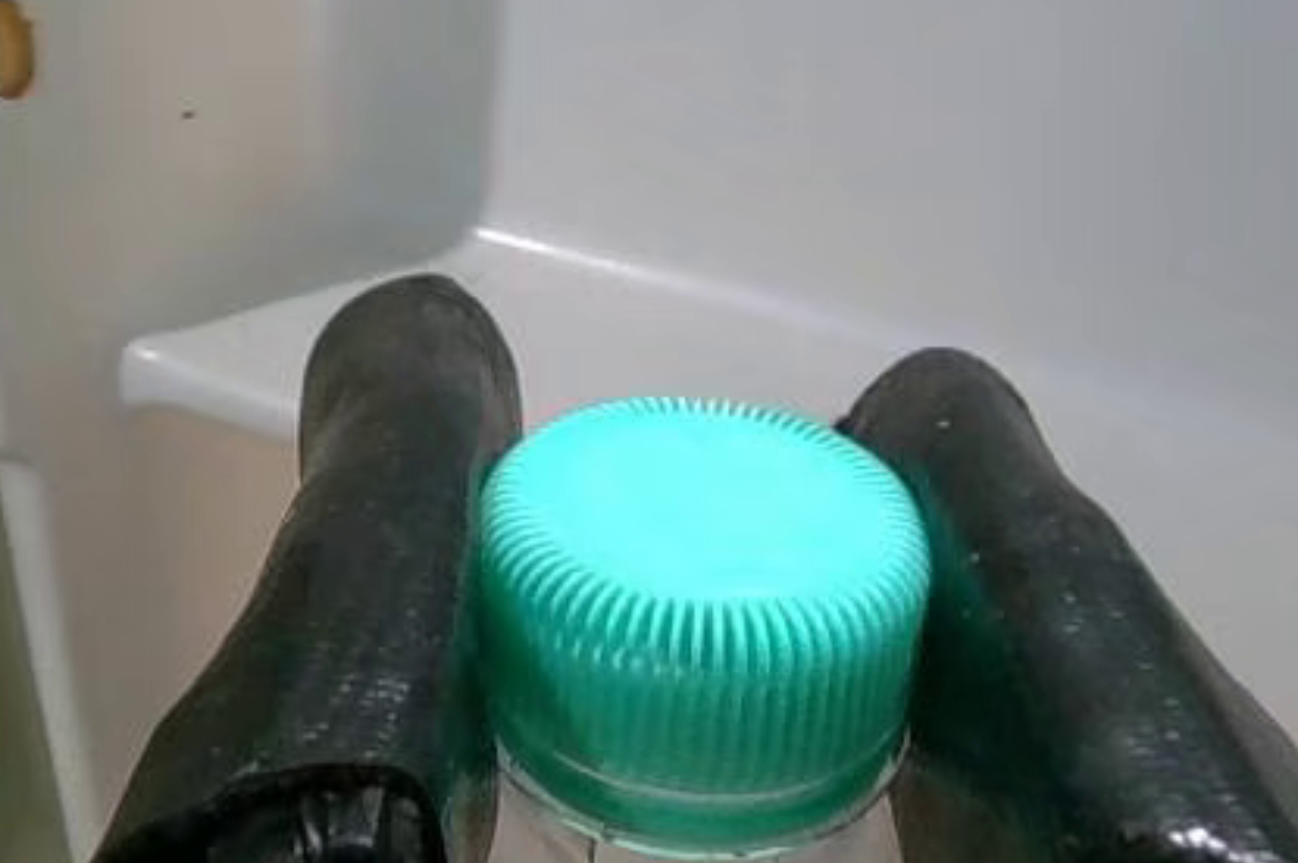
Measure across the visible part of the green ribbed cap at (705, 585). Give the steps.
True span: about 2.9 cm
Edges: (705, 404), (705, 848)
Span in the image = 848 - 404 = 444 px
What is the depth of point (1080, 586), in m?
0.066
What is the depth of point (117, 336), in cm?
21.2
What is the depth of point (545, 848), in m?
0.076
